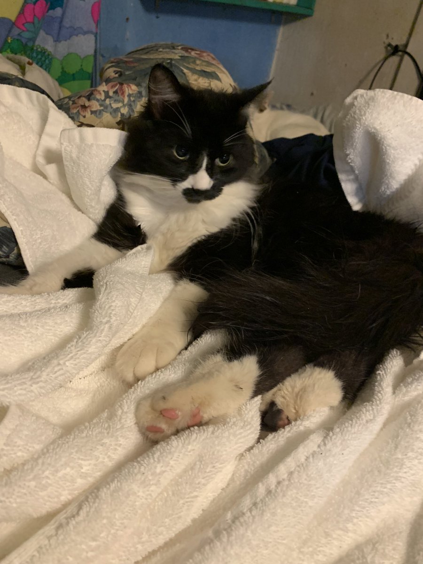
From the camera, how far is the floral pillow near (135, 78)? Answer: 89.8 cm.
